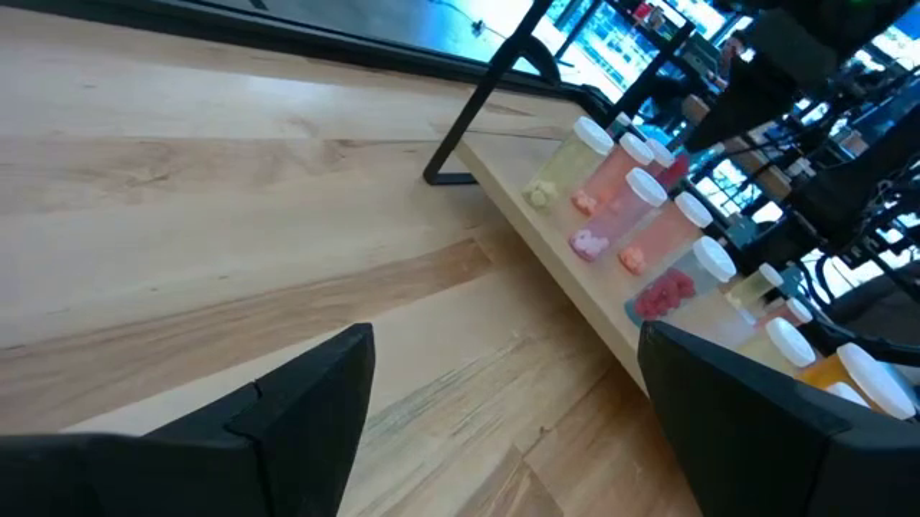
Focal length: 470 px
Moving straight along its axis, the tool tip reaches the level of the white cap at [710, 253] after 15cm.
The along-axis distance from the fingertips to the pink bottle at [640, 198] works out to 17cm.
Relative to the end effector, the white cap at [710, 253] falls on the right.
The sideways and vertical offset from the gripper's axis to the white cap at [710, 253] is 13cm right and 3cm down.
